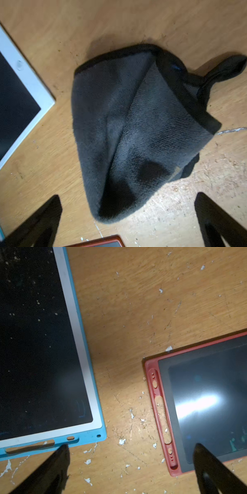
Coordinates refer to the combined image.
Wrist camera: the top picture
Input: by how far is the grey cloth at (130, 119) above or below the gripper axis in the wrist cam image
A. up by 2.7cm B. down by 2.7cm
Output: A
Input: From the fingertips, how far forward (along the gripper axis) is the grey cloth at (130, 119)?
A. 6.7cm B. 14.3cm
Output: A
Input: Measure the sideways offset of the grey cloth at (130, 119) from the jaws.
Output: right by 0.7cm
